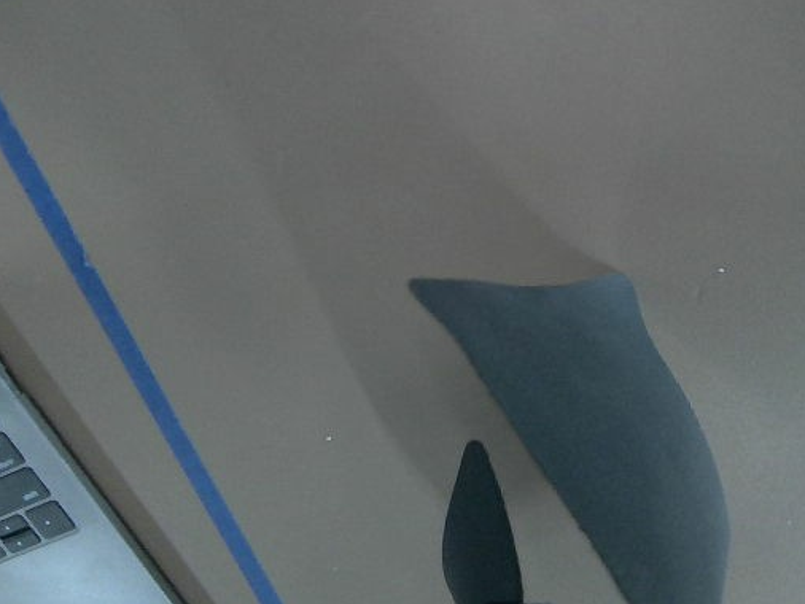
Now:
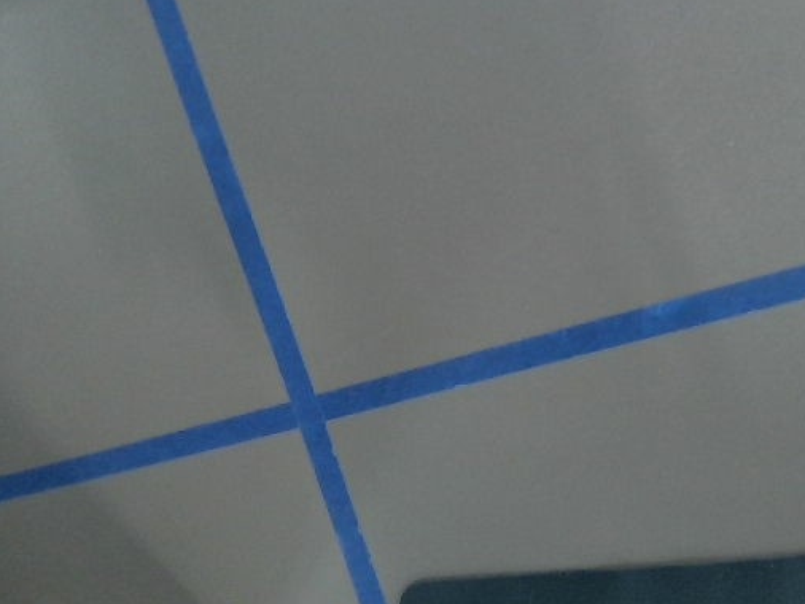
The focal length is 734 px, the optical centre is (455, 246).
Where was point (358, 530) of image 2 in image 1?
[8, 119]
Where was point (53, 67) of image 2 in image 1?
out of view
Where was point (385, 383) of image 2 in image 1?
out of view
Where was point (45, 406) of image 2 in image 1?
out of view
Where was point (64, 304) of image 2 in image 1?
out of view
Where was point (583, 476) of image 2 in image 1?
[210, 29]
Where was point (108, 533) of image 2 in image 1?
out of view
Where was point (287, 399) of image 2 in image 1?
out of view
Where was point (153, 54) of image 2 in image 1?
out of view
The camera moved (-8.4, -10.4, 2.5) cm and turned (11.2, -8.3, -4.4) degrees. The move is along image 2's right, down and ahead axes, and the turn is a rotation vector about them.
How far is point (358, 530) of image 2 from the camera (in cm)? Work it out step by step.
Same point in image 1: (8, 119)
Lens distortion: small
Corrected for the turn = (8, 119) rotated by (-11.2, 8.3, 4.4) degrees = (154, 241)
Parallax in y = 241 - 530 = -289 px
Pixels from centre = 241 - 246 = -5 px
Depth = (focal length * move down - pixels from centre * move ahead) / parallax = (734 * (-10.4) - (-5) * 2.5) / (-289) = (-7633.6 - (-12.5)) / (-289) = -7621.1 / (-289) = 26.4 cm
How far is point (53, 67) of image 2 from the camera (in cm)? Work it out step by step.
Same point in image 1: out of view, so can't triangulate
Depth: about 25.9 cm
